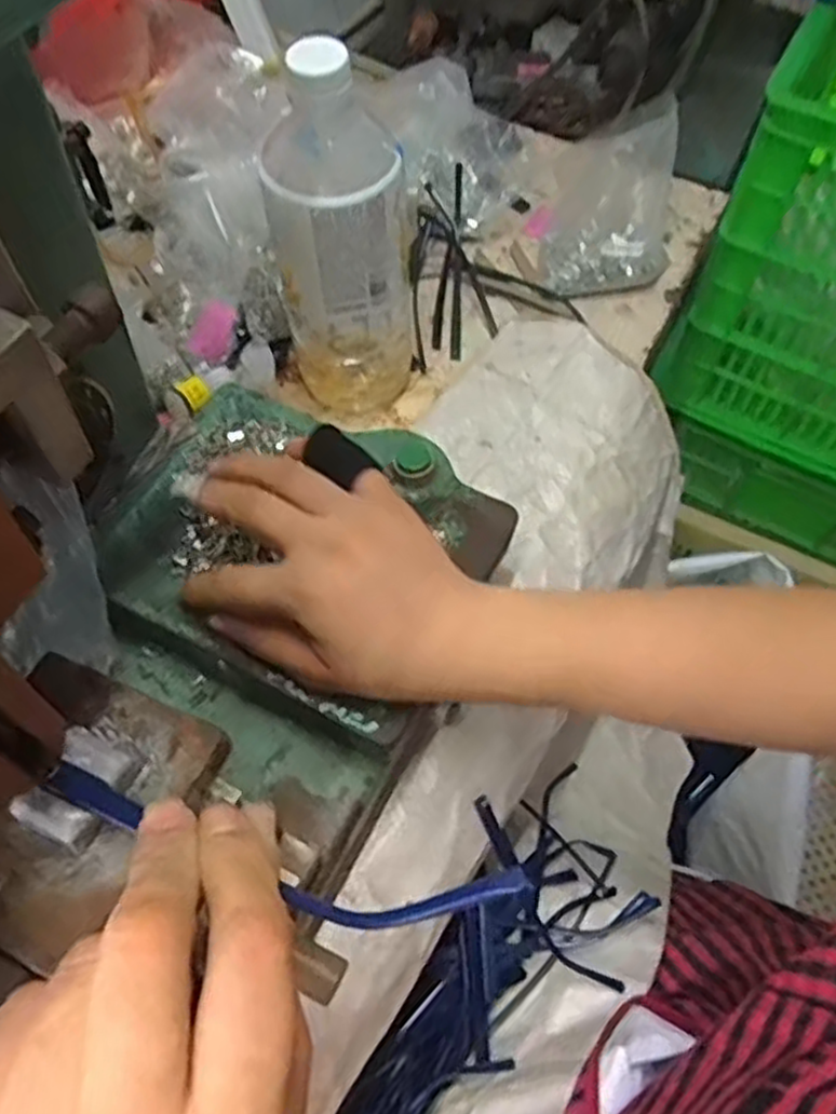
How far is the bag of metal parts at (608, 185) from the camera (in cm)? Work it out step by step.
Opposite edges: (654, 102), (637, 289)
Actual size ~ 14.2 cm
Size in pixels = sqrt((654 - 637)**2 + (289 - 102)**2) = 188 px
Focal length ~ 800 px
Depth = focal length * actual size / size in pixels = 800 * 14.2 / 188 = 60.4 cm
